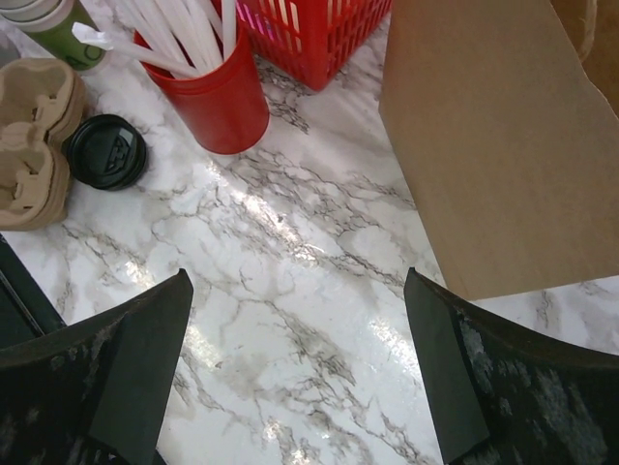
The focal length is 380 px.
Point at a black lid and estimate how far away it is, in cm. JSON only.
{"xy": [106, 149], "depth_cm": 47.2}
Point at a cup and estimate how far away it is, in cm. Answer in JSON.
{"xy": [222, 107], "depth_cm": 39.7}
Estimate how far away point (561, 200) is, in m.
0.19
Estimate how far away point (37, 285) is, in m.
0.47
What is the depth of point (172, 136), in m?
0.50
